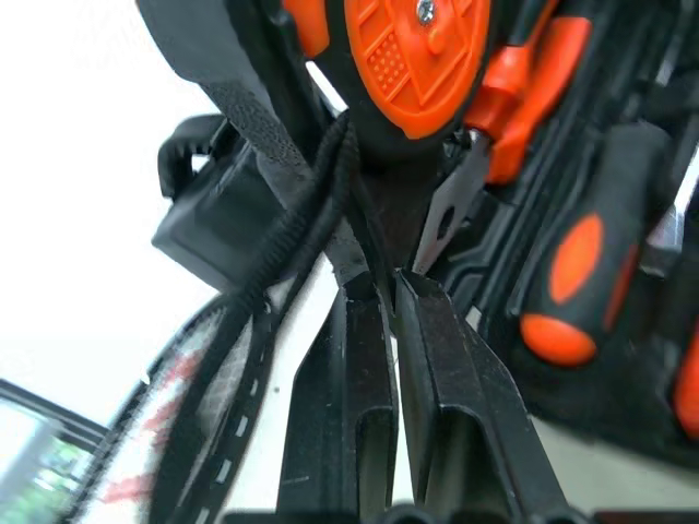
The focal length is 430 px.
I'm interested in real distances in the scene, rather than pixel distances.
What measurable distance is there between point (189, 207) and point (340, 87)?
330mm

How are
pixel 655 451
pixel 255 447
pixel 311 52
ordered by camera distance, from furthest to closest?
pixel 255 447 → pixel 655 451 → pixel 311 52

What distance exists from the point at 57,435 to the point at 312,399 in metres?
0.671

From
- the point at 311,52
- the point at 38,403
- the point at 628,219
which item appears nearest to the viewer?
the point at 311,52

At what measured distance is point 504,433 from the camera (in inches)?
2.25

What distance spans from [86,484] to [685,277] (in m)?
0.478

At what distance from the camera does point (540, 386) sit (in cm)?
12.1

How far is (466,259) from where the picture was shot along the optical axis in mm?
150

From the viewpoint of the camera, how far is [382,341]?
0.224ft

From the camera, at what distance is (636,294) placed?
4.49 inches

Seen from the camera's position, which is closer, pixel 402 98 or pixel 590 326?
pixel 402 98

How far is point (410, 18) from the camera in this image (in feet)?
0.269

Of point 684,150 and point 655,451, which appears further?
point 684,150

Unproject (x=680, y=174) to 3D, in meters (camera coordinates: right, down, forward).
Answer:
(0.100, -0.027, 0.127)

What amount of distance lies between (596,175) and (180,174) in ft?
1.238

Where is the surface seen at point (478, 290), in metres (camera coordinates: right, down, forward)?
(0.044, 0.009, 0.145)

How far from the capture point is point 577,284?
4.79 inches

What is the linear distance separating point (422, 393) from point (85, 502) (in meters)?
0.431

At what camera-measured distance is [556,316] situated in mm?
120

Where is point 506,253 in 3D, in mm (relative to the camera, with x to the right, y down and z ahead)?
(54, -4, 146)

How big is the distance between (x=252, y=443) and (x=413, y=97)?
23.9cm

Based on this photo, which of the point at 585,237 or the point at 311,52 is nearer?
the point at 311,52

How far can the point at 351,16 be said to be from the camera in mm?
71
